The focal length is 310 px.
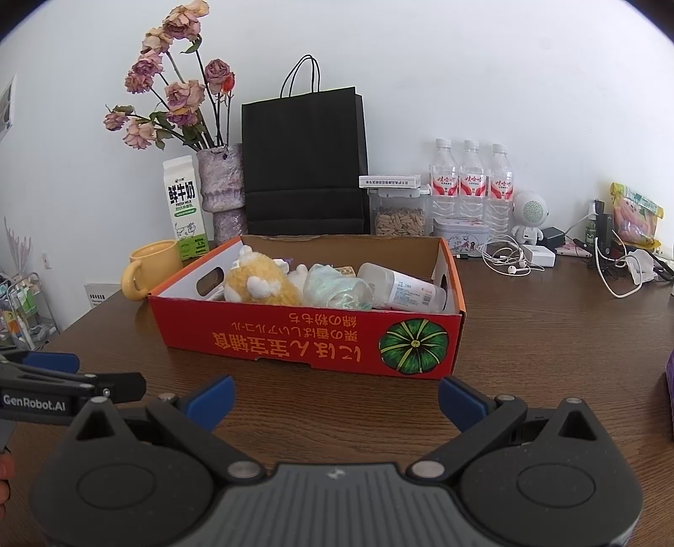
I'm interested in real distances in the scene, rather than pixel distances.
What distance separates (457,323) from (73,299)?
1.65m

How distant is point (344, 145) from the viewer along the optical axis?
0.53 meters

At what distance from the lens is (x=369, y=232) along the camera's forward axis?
62.5 cm

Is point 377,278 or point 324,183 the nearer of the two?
point 377,278

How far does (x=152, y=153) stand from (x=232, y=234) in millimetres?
419

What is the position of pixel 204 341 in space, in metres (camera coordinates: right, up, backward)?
(-0.143, -0.041, -0.314)

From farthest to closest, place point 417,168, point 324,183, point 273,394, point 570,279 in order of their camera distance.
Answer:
point 417,168 > point 324,183 > point 570,279 > point 273,394

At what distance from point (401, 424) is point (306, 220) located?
18.98 inches

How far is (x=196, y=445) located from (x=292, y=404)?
0.20m

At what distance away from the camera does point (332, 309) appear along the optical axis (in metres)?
0.26

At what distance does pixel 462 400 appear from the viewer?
10.3cm

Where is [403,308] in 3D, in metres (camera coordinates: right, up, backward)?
(0.066, -0.004, -0.308)

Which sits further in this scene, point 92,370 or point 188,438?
point 92,370

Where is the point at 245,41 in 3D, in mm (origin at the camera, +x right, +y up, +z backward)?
(-227, 647, -543)

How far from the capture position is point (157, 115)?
535mm

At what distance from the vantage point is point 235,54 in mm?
563

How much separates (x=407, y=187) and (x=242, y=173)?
35.9 cm

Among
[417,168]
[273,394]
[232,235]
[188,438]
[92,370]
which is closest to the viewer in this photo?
[188,438]

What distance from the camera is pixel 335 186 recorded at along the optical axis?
57.3 centimetres

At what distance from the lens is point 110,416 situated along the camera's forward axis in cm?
6.4

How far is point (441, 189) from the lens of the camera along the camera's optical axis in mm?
584

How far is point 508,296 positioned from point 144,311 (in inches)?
21.94

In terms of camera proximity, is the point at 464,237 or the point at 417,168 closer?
the point at 464,237
